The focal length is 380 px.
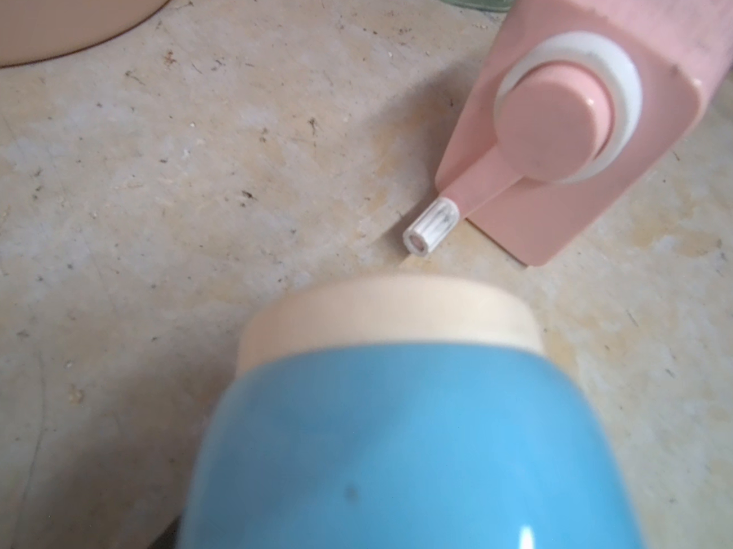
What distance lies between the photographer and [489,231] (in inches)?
5.95

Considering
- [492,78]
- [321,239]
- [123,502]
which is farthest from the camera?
[321,239]

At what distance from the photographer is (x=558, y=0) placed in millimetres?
96

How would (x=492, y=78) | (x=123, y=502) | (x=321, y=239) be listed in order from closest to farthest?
(x=123, y=502)
(x=492, y=78)
(x=321, y=239)

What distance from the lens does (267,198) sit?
0.480 feet

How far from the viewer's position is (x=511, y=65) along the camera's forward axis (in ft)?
0.358

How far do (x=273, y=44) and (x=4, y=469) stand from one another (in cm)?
18.5

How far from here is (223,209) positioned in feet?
0.461

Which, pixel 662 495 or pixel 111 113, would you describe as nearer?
pixel 662 495

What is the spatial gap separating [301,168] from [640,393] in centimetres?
15.0

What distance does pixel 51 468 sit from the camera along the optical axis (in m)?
0.096

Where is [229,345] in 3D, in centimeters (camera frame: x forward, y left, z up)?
(11.8, 4.3, -2.1)

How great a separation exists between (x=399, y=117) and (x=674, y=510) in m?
0.173

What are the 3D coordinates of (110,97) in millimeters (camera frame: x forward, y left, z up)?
(156, 105, 68)

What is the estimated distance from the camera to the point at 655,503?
0.120 m

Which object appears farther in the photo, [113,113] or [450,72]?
[450,72]

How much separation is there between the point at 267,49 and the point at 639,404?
0.210 metres

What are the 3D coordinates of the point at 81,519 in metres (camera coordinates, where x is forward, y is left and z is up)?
(0.092, 0.072, -0.058)

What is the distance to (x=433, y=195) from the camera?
0.162 meters

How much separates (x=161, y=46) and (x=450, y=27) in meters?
0.153

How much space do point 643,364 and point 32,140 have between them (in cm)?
24.0

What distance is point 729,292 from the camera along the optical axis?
0.552 feet

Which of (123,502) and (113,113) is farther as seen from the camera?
(113,113)
